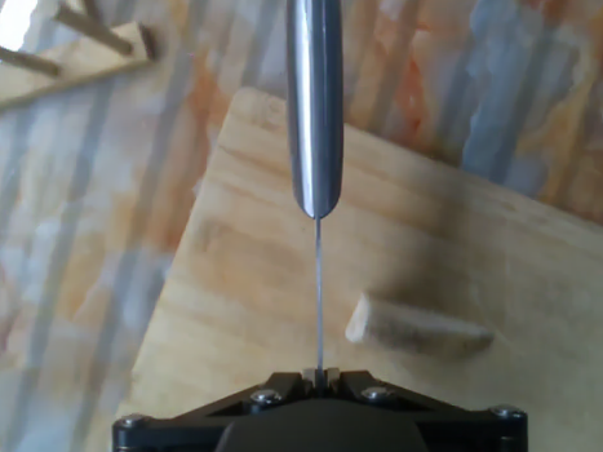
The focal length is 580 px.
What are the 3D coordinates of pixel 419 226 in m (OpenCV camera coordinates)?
(0.068, 0.000, 0.336)

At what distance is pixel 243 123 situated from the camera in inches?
13.13

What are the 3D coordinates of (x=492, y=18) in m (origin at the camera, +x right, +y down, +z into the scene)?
(0.110, -0.120, 0.332)

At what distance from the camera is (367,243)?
33.9 cm

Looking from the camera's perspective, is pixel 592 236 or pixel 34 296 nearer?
pixel 592 236

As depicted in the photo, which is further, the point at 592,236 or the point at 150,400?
the point at 150,400

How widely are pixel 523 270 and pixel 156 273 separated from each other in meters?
0.22

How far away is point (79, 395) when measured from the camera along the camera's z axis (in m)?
0.38

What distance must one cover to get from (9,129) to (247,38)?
0.15m

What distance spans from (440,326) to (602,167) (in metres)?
0.14

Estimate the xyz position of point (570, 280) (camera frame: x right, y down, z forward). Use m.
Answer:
(0.157, 0.032, 0.335)

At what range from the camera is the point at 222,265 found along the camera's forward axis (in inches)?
13.65

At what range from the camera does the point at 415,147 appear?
0.34 metres

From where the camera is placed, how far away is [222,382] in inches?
14.04

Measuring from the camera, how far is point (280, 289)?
1.137ft

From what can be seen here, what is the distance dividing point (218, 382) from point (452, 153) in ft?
0.65

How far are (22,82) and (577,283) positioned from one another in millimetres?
343

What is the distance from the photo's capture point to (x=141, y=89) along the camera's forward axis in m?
0.35

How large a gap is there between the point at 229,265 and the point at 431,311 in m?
0.12

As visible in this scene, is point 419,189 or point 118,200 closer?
point 419,189

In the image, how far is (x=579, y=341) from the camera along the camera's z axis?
33.9cm
